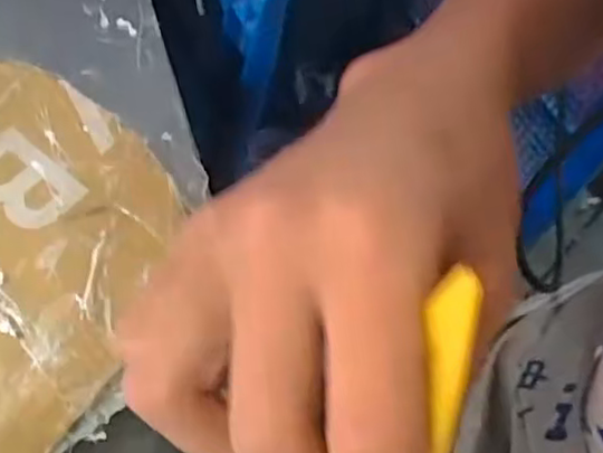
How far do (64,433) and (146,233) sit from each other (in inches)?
3.30

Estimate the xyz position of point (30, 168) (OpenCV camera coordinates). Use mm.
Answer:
(-112, -24, 310)

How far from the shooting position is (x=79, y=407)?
26.7cm

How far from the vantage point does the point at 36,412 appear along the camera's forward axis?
260 millimetres

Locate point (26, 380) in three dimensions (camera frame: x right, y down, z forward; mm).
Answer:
(-99, 55, 264)

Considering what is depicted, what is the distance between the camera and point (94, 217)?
302 mm

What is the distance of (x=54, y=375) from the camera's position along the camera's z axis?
267mm

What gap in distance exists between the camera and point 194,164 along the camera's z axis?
0.40 m

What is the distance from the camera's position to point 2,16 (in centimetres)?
44.4

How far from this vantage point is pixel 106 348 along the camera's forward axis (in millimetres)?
278

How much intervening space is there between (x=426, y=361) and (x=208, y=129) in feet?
1.76

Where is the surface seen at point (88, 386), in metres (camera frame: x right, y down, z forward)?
(-0.078, 0.058, 0.270)

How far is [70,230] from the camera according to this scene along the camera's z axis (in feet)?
0.98

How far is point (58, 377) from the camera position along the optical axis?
0.27 metres
